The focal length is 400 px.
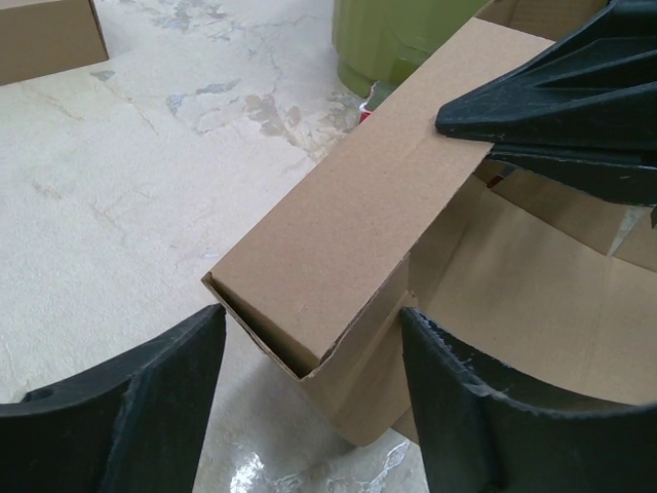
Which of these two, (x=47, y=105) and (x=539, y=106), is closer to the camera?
(x=539, y=106)

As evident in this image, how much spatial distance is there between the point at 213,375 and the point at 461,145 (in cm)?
12.0

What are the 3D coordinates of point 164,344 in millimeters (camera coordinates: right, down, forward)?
(-45, 25, 104)

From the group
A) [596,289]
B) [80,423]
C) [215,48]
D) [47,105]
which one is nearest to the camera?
[80,423]

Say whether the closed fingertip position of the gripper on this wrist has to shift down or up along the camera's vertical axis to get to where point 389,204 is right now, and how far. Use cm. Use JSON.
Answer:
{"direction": "up", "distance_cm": 4.0}

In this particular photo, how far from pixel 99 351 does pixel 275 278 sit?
0.125 m

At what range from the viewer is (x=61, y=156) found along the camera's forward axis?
0.269 metres

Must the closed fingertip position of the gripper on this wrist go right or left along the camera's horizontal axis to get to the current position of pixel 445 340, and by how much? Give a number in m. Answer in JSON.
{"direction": "right", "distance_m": 0.038}

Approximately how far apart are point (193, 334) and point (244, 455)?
0.089 metres

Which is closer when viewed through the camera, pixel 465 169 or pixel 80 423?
pixel 80 423

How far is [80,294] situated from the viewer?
0.692 ft

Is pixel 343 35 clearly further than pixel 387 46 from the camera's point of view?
Yes

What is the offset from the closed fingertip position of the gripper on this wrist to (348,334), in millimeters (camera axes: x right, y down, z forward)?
(12, 1, -26)

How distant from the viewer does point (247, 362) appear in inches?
7.94

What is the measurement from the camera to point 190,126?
12.07 inches

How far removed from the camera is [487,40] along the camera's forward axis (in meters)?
0.177

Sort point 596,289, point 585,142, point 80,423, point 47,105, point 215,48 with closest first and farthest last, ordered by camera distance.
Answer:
point 80,423
point 585,142
point 596,289
point 47,105
point 215,48

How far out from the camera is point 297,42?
41.1 cm

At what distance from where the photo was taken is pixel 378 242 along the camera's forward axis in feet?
0.423

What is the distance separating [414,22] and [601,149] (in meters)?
0.204

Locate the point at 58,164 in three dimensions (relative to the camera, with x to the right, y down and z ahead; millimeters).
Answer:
(-185, -57, 264)

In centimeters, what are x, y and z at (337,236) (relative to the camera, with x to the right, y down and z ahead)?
(0.1, -0.4, 13.2)

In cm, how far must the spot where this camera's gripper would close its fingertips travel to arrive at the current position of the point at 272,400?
6.8

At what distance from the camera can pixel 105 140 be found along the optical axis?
285mm

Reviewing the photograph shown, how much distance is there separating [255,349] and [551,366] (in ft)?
0.541

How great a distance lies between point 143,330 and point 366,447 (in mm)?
125

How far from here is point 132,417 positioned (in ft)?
0.265
